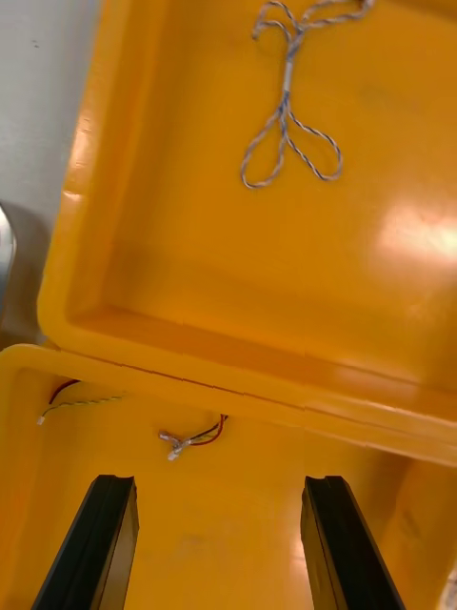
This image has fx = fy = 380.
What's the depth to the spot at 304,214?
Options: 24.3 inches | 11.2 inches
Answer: 11.2 inches
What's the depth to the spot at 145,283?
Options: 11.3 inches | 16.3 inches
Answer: 11.3 inches
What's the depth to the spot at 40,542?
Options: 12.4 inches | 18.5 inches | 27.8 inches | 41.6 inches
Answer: 12.4 inches
